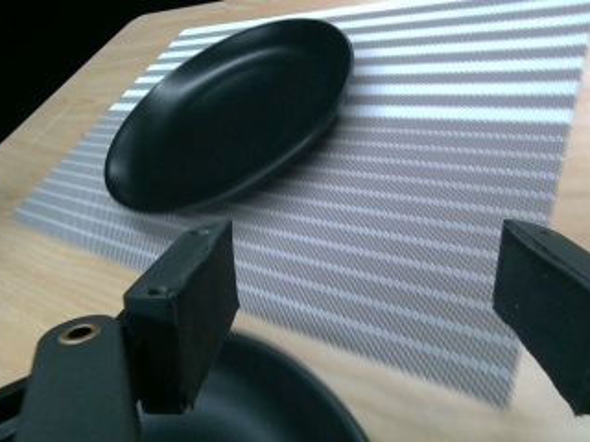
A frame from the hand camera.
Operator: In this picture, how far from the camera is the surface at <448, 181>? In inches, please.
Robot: I'd say 8.4 in.
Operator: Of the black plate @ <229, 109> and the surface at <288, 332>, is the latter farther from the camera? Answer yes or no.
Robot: No.
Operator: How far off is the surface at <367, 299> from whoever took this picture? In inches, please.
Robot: It's roughly 7.7 in from the lens.
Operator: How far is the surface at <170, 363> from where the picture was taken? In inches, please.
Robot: 2.8 in.
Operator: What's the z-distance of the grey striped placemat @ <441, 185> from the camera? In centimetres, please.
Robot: It's roughly 21.6 cm from the lens.
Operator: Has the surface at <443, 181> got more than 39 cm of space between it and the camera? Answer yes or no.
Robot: No.
